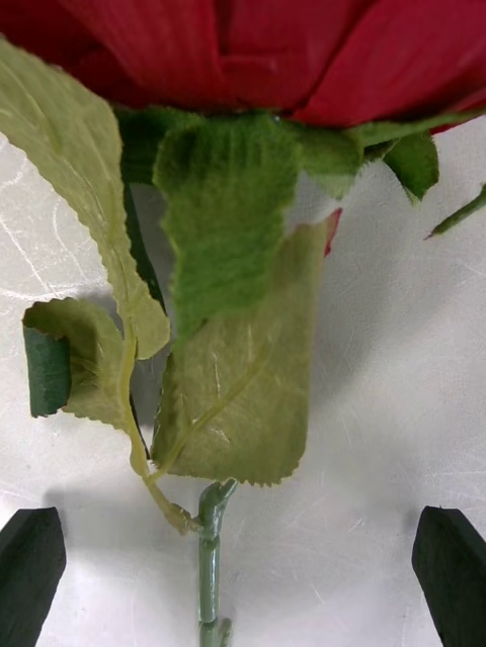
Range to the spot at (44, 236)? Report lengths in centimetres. About 8.6 cm.
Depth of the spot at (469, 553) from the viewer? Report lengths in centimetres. About 8.1 cm.
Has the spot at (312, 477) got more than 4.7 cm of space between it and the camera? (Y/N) Y.
